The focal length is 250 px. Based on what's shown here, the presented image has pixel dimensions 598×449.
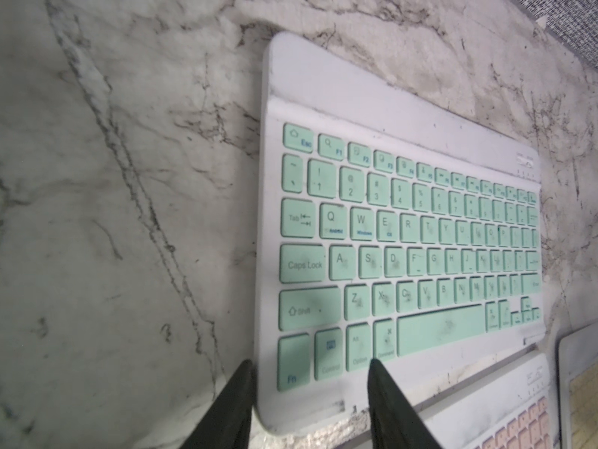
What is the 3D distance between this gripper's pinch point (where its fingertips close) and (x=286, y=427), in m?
0.021

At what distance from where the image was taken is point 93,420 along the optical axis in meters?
0.079

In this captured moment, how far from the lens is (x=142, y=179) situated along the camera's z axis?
9.0 cm

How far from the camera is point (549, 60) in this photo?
0.856 ft

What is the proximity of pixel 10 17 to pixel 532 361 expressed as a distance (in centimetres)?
34.7

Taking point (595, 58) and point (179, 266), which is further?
point (595, 58)

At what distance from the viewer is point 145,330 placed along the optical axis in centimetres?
8.7

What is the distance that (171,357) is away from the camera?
9.0 centimetres

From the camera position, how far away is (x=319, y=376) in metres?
0.101

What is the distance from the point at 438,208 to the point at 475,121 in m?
0.094

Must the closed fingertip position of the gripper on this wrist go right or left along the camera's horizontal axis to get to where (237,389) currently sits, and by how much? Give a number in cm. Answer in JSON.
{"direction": "left", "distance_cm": 2.2}

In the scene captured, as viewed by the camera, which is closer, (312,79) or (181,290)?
(181,290)

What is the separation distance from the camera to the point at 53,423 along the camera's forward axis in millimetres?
75

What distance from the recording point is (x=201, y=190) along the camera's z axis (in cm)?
9.8

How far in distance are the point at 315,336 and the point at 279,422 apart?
0.101 feet

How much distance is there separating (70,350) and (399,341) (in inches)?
5.08

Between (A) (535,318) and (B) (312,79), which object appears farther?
(A) (535,318)

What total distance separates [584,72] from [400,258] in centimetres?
41.3

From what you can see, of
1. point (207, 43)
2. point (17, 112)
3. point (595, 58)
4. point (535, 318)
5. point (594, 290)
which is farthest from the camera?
point (595, 58)

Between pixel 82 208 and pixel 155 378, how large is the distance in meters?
0.058

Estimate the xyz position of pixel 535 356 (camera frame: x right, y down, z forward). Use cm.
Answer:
(20.3, 10.5, 20.6)

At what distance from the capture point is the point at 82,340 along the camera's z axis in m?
0.080

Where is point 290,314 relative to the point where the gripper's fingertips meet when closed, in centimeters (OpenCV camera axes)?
(-0.6, -1.9, 0.3)

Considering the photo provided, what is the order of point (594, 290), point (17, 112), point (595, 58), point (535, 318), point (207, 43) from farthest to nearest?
point (595, 58) → point (594, 290) → point (535, 318) → point (207, 43) → point (17, 112)

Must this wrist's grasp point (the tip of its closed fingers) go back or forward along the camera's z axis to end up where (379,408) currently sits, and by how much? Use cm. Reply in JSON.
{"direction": "back", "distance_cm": 2.4}

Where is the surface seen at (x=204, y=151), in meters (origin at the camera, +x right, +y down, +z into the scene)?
(-0.036, -0.026, 0.099)

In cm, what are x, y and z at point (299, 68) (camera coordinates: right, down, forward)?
(0.1, -6.4, 11.0)
